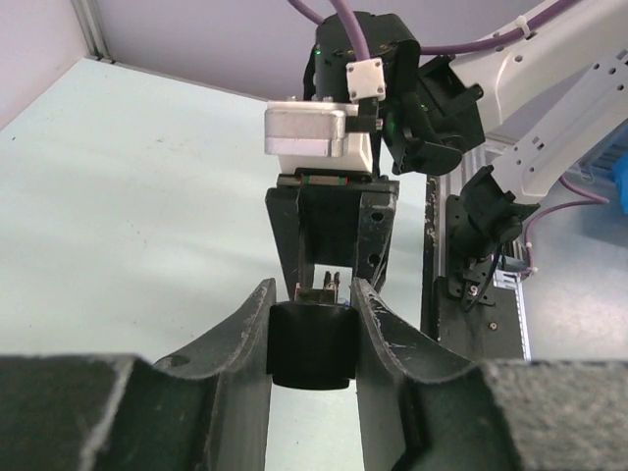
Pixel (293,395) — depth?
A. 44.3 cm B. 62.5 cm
A
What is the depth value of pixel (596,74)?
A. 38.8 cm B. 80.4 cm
A
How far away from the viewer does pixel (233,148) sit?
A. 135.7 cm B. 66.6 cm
B
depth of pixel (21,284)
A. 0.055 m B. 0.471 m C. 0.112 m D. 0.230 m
B
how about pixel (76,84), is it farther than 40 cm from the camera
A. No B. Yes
B
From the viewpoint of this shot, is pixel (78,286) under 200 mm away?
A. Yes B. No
B
